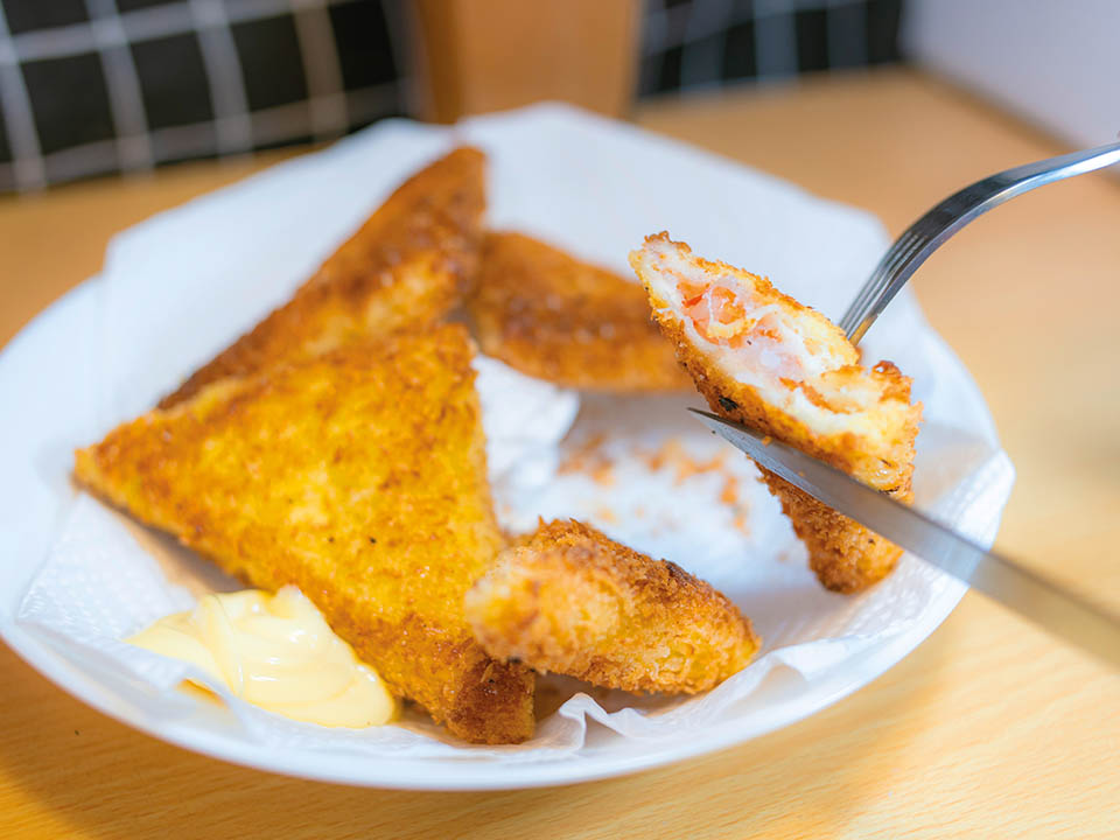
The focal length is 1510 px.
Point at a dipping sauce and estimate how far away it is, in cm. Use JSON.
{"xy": [274, 657], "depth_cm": 27.9}
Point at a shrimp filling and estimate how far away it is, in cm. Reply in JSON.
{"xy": [750, 333], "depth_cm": 27.6}
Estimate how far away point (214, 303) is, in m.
0.410
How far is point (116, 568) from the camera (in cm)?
30.7
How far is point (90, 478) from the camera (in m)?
0.320
